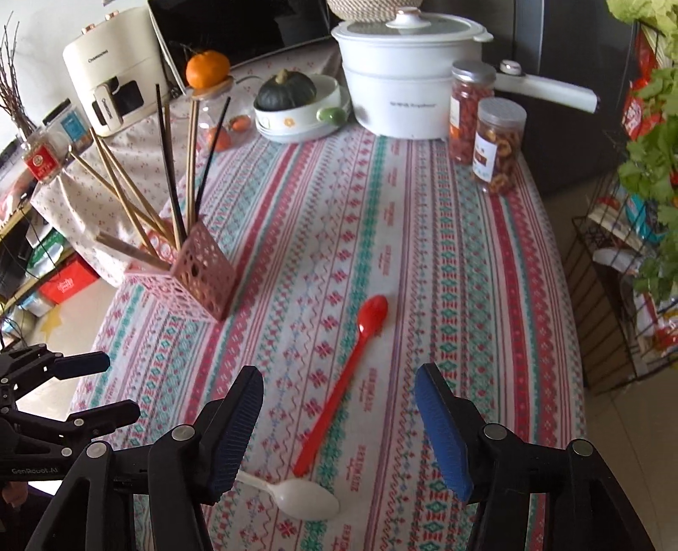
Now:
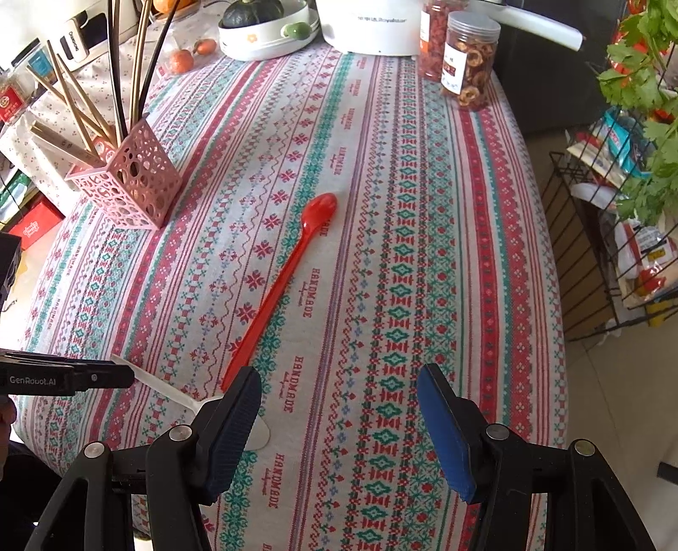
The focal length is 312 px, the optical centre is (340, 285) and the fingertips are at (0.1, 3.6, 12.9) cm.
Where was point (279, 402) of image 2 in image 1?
[346, 484]
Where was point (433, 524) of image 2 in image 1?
out of view
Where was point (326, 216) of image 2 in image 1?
[379, 318]
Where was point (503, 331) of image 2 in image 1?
[533, 414]
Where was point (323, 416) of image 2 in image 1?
[385, 493]
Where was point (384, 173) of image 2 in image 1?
[428, 272]
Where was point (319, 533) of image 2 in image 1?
out of view
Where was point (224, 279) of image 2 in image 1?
[289, 376]
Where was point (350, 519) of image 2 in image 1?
out of view
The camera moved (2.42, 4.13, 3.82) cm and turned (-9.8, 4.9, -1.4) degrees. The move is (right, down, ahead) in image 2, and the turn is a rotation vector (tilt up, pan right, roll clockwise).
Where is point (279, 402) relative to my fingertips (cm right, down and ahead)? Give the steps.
In image 1: (346, 484)
Lens distortion: too large to triangulate
Depth ≈ 20.4 cm
Right of the camera ≈ -4.3 cm
Down from the camera ≈ 8.2 cm
From the fingertips = (right, down, depth) − fingertips = (-4.3, 8.2, 20.4) − (0.1, 3.6, 12.9) = (-4.4, 4.6, 7.5) cm
Would closing now pinch that exact spot? no
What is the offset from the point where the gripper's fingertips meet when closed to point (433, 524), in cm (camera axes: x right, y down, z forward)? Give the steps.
In image 1: out of view, so can't triangulate
Depth ≈ 15.5 cm
Right of the camera ≈ 6.2 cm
Down from the camera ≈ 15.9 cm
From the fingertips = (right, down, depth) − fingertips = (6.2, 15.9, 15.5) − (0.1, 3.6, 12.9) = (6.1, 12.3, 2.6) cm
Would closing now pinch that exact spot? no
